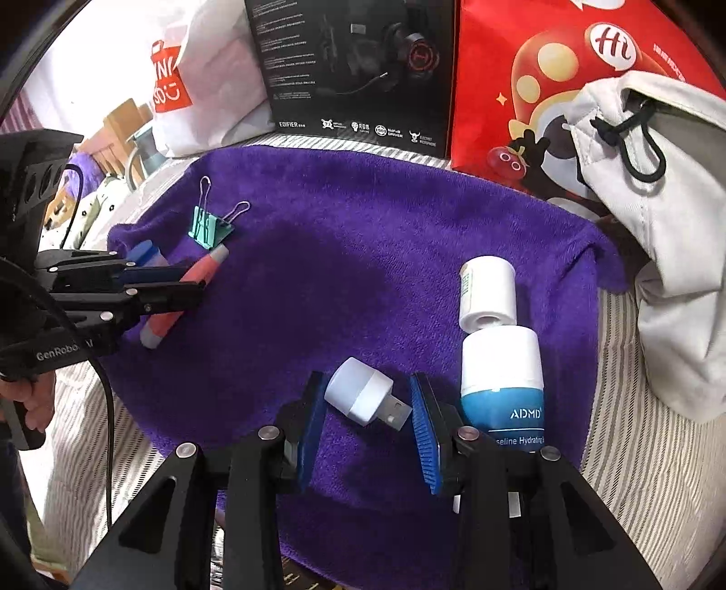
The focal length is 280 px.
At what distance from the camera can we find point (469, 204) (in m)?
0.157

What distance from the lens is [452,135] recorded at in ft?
0.652

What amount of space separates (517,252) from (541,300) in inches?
1.30

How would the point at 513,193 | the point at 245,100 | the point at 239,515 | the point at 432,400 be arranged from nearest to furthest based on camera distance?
the point at 239,515 < the point at 432,400 < the point at 513,193 < the point at 245,100

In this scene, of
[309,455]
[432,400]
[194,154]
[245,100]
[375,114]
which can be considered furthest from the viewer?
[194,154]

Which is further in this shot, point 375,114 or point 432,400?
point 375,114

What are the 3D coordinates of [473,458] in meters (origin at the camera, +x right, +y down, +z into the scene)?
(0.028, 0.040, 0.063)

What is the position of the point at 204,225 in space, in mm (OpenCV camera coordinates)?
(-125, -64, 179)

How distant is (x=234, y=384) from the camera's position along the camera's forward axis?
5.29 inches

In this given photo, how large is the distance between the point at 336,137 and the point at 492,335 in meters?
0.263

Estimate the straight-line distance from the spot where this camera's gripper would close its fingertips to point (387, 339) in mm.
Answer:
25

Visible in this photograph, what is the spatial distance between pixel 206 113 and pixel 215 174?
4.34 inches

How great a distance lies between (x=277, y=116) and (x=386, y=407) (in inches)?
12.95

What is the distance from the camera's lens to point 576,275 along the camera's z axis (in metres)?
0.121

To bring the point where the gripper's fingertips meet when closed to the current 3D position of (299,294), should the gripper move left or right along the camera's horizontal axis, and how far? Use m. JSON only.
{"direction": "left", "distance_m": 0.041}

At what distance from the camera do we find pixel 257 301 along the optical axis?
0.159 metres

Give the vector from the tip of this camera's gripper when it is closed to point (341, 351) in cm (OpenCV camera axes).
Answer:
(-1.5, -1.5, 1.0)

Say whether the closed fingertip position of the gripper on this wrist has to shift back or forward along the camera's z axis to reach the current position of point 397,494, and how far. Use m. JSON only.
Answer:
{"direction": "back", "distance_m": 0.027}

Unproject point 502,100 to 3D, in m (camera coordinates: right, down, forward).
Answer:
(0.093, -0.145, 0.137)

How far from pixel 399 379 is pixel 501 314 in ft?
0.182

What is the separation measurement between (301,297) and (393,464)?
10.2 cm

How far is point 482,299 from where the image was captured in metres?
0.119

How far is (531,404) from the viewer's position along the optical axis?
0.085m

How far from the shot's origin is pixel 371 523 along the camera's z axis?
0.314 ft

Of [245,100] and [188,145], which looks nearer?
[245,100]

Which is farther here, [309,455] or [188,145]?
[188,145]

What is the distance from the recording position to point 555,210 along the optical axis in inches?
5.19
